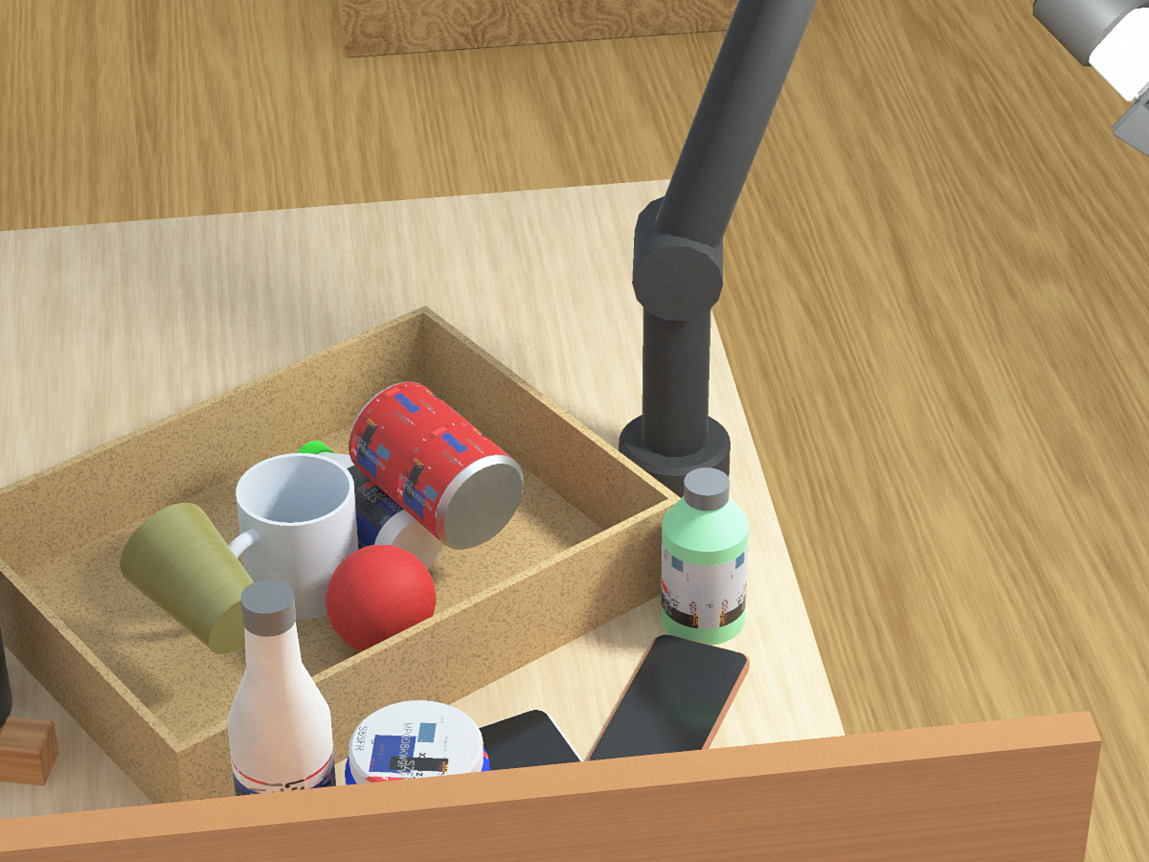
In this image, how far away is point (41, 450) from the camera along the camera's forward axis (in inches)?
80.70

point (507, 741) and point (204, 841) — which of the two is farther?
point (507, 741)

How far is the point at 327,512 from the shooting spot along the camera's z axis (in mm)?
1926

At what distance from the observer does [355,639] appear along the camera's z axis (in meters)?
1.826

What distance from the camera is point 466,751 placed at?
5.280ft

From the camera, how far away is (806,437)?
121.07 inches

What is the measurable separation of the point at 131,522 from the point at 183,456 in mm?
60

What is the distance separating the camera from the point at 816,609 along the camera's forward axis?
9.314 ft

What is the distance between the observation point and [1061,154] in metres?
3.557

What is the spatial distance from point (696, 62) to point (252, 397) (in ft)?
6.139

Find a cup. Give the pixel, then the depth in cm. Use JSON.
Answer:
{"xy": [190, 575], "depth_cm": 178.0}

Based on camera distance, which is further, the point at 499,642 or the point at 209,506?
the point at 209,506

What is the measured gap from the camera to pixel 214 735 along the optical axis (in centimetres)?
169.3

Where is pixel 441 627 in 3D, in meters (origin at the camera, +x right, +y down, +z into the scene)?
(-0.085, 0.127, 1.781)

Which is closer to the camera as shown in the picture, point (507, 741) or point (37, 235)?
point (507, 741)

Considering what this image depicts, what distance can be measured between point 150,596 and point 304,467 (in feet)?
0.526

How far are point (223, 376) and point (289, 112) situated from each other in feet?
5.190

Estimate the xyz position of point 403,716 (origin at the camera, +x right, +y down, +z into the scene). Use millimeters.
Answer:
(-101, 169, 1633)

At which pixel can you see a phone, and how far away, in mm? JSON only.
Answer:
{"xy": [673, 700], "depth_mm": 1813}
